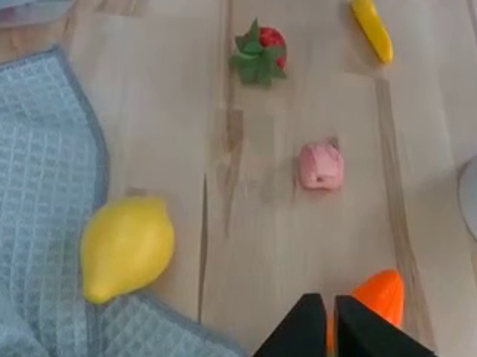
The width across the yellow lemon @ (127, 242) works out to 44 mm.
